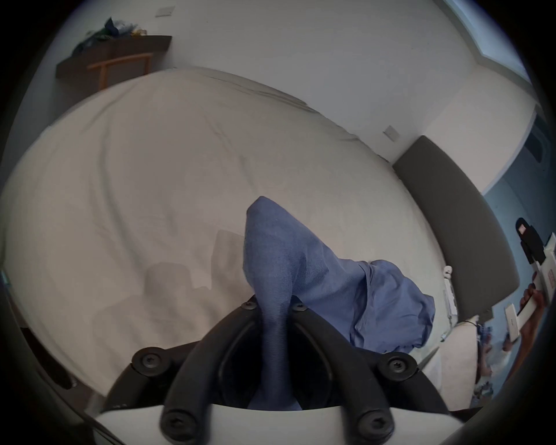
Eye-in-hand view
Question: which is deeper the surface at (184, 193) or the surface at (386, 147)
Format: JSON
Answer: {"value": "surface at (386, 147)"}

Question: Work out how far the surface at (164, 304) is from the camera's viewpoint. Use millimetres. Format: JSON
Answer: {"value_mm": 121}

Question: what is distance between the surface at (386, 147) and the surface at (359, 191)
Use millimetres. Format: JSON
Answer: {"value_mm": 1265}

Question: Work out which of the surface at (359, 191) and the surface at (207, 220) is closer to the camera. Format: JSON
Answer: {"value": "surface at (207, 220)"}

